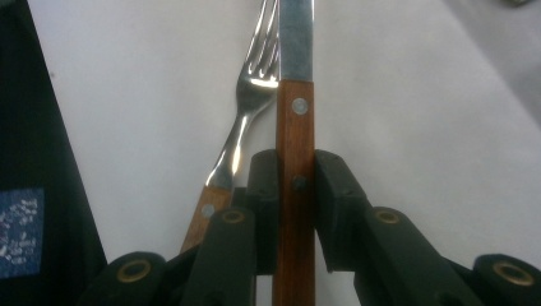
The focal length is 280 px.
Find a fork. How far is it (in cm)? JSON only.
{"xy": [258, 77], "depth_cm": 14.9}
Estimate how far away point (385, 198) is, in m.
0.133
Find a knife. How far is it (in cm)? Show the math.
Pixel: (294, 282)
Edges: (277, 152), (313, 152)
Apparent size = 313 − 277 = 36 px
Physical size ≈ 1.1 cm
Depth = focal length × physical size / apparent size = 280 × 1.1 / 36 = 8.6 cm
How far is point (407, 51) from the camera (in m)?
0.147
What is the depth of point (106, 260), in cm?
14.0
